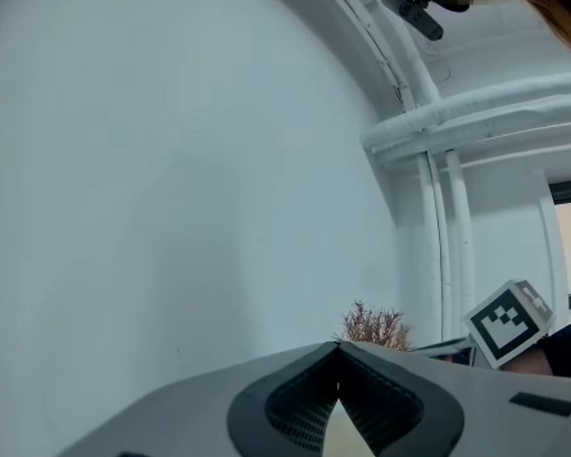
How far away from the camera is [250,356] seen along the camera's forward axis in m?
0.487

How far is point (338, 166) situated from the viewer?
0.913m

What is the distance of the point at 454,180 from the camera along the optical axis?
34.07 inches

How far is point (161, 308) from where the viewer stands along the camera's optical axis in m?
0.399

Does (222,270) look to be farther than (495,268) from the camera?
No

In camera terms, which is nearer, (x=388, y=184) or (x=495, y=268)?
(x=495, y=268)

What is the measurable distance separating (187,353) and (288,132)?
0.783 m

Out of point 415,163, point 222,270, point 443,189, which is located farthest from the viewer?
point 415,163

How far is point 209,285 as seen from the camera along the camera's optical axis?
1.567 feet

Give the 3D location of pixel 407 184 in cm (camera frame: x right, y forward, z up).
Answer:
(91.7, 129.0, 36.8)

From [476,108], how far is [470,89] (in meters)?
0.589

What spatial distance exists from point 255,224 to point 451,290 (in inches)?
41.82

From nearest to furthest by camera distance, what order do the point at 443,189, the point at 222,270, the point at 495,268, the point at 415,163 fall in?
the point at 222,270 < the point at 495,268 < the point at 443,189 < the point at 415,163

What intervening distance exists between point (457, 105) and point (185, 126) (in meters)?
1.187

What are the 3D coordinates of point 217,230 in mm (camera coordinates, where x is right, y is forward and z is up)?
(-180, 521, -3)

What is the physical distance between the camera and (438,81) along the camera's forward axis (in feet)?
3.428

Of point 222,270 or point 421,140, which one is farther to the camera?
point 421,140

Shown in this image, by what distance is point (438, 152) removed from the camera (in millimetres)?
964

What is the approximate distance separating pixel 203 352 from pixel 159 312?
0.142 meters

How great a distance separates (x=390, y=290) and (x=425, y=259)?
342 mm

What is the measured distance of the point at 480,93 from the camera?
0.566m

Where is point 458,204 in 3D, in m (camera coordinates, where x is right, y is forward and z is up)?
(0.961, 0.821, 0.165)

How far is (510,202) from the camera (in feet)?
2.313
